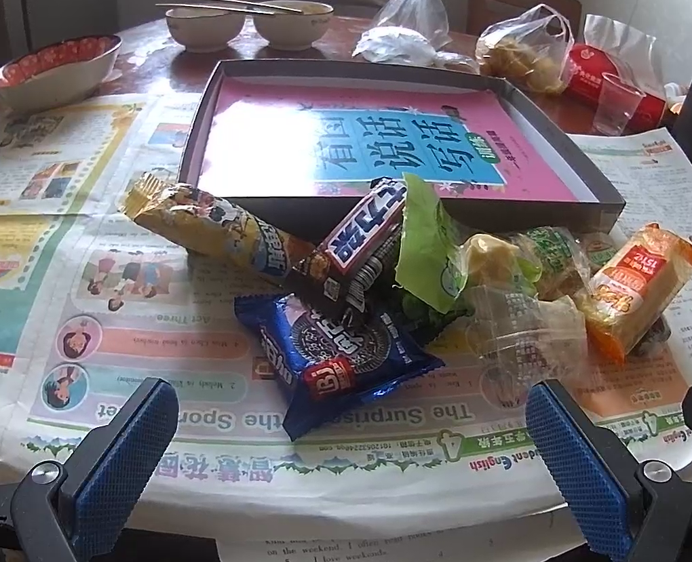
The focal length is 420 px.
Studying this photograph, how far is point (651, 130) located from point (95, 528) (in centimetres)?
70.3

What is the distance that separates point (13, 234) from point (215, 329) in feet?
0.575

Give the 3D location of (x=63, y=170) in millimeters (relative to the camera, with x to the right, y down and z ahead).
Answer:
(-230, -86, 275)

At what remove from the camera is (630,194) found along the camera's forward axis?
35.3cm

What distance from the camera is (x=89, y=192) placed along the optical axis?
0.260 meters

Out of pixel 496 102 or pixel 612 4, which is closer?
pixel 496 102

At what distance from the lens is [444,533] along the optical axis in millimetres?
148

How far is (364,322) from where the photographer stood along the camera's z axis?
18.2cm

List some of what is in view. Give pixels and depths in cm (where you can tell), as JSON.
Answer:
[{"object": "green packet", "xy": [429, 253], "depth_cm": 17.7}, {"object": "red-patterned bowl", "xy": [56, 70]}, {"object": "yellow bar", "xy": [222, 226], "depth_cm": 18.7}, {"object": "orange cracker packet", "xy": [640, 287], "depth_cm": 19.6}, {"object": "dark cookie roll", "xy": [358, 246], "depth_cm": 18.4}, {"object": "blue cookie packet", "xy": [338, 361], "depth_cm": 17.0}]

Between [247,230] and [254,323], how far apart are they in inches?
1.72

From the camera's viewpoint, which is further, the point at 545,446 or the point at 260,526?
the point at 260,526

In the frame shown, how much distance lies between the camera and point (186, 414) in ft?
0.549

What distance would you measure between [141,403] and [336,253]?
4.37 inches

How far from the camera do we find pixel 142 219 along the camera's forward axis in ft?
0.557

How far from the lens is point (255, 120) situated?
32.6cm

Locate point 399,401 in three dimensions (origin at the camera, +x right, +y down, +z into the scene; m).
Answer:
(0.024, 0.055, 0.185)

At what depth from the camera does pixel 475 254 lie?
194mm

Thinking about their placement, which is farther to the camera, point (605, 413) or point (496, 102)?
point (496, 102)
